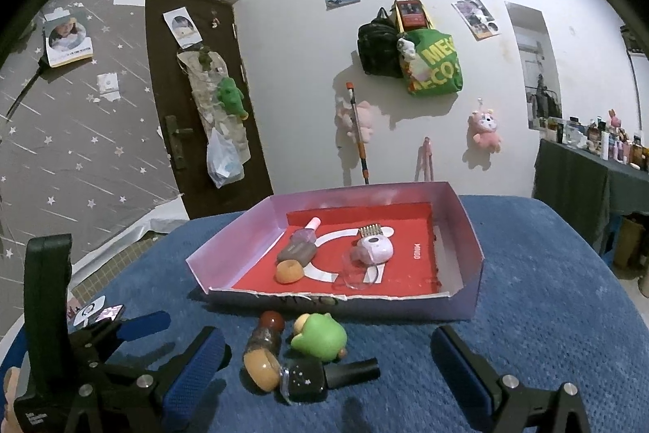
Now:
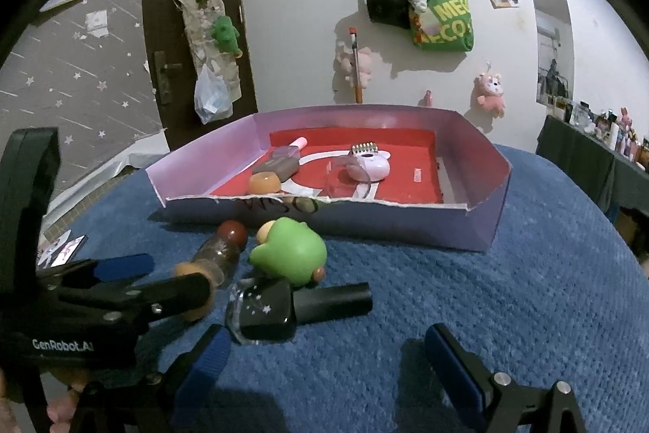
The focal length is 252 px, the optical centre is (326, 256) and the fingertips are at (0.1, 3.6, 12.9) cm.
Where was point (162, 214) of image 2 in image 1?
[200, 294]
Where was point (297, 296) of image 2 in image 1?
[327, 370]
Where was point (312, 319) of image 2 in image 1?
[338, 385]
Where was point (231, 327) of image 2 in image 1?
[283, 394]
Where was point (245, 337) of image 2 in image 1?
[292, 401]
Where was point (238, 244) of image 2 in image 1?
[279, 329]
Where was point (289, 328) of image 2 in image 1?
[323, 392]
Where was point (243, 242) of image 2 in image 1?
[282, 327]
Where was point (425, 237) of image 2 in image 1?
[421, 315]
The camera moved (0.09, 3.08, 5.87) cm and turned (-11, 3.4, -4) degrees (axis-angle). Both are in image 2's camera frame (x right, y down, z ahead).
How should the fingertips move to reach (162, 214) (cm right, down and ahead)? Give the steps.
Match in image 1: (200, 294)
Lens distortion: too large to triangulate
Depth by eye: about 26.6 cm
Right of the camera: about -20.8 cm
Down from the camera: about -5.3 cm
Offset = (right, down, depth) - fingertips = (-20.8, -5.3, 26.6) - (0.1, 3.6, 12.9) = (-20.9, -8.9, 13.7) cm
Between the fingers? no
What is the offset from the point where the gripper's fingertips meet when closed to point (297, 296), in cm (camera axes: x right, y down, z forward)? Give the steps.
Match in image 1: (327, 370)
Lens distortion: too large to triangulate
Depth by eye: about 13.2 cm
Right of the camera = (x - centre x) * depth / focal length = (297 - 326) * 13.2 / 252 = -1.5 cm
Down from the camera = (y - centre y) * depth / focal length = (296 - 256) * 13.2 / 252 = 2.1 cm
Offset = (right, down, depth) - fingertips = (-1.5, 2.1, 13.2) - (0.1, 3.6, 12.9) = (-1.6, -1.5, 0.3) cm
Between the fingers? maybe
